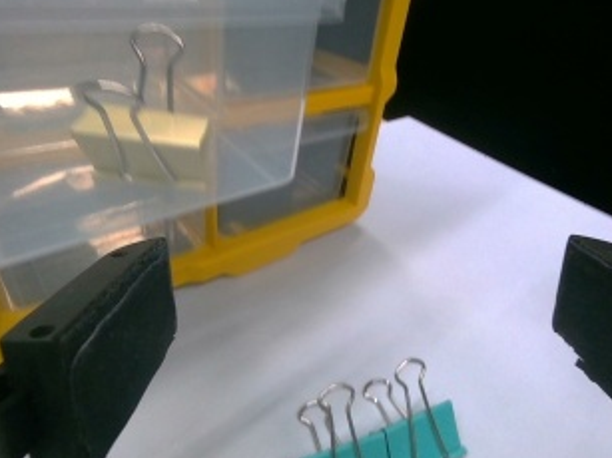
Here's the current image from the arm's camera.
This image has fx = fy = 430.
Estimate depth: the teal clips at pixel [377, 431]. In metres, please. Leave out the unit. 0.21
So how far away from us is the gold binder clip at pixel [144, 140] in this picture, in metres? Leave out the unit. 0.15
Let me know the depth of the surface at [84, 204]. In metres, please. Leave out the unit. 0.14
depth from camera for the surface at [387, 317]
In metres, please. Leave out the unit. 0.29
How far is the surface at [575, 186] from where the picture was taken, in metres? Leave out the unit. 0.99
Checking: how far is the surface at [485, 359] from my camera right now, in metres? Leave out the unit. 0.27
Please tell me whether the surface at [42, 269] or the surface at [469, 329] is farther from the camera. surface at [469, 329]
